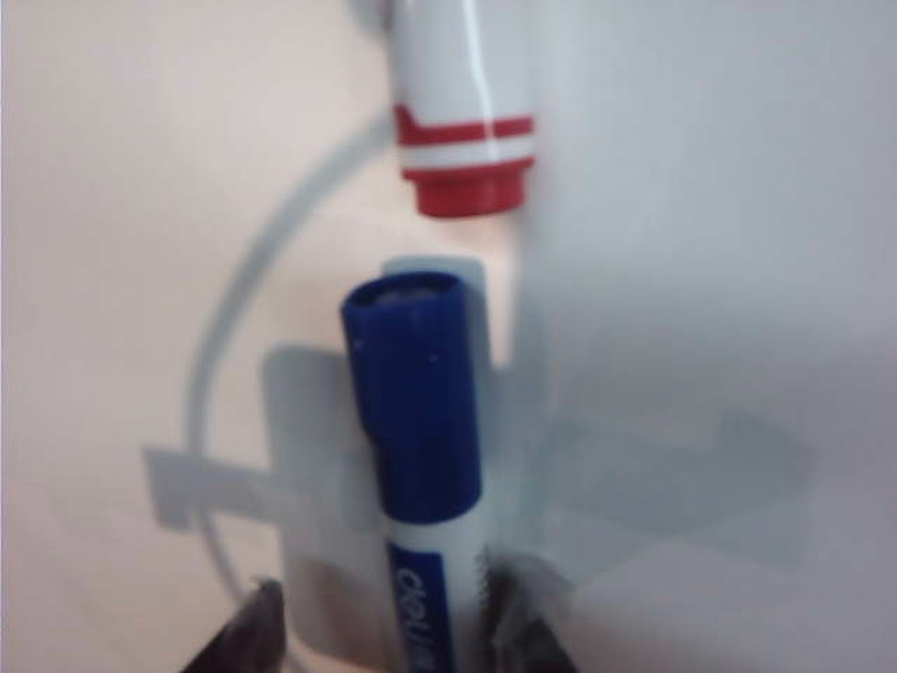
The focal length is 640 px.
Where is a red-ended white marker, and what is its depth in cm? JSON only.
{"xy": [463, 97], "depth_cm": 6.3}
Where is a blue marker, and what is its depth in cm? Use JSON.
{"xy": [402, 321], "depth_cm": 7.5}
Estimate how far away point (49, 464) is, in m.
0.12
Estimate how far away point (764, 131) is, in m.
0.07
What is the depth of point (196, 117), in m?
0.09
